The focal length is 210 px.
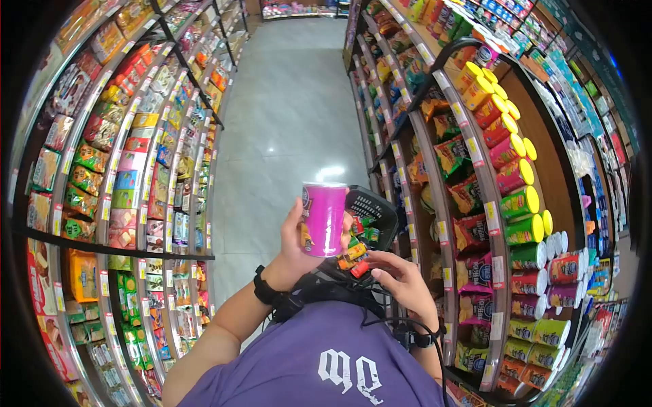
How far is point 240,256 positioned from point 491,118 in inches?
63.83

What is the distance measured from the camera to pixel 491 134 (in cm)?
46.8

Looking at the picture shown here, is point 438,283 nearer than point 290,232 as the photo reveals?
No

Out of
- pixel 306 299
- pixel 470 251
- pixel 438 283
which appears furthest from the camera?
pixel 438 283

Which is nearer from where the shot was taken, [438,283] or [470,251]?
[470,251]

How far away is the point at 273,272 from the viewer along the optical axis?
35.2cm

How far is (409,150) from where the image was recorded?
109.7 cm

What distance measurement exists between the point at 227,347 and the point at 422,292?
0.357 meters

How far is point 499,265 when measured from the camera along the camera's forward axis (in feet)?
1.389

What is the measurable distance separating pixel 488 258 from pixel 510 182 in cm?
27.4

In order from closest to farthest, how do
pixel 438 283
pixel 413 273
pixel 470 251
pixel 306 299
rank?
pixel 413 273 < pixel 306 299 < pixel 470 251 < pixel 438 283

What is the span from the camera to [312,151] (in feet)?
6.236

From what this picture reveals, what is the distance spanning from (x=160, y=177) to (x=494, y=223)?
1.514 m

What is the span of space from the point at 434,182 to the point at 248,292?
30.93 inches

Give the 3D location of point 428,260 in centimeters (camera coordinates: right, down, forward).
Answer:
(52.6, 29.5, 95.9)

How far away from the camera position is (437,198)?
77.3 cm

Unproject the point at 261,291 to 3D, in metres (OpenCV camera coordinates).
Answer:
(-0.123, 0.165, 0.354)

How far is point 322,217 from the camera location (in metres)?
0.302

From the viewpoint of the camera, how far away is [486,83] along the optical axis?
0.440m

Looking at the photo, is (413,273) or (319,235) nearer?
(319,235)

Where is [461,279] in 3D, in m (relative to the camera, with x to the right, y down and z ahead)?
(0.498, 0.279, 0.621)

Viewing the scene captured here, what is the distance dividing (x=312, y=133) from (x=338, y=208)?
1683mm

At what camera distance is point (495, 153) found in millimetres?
461
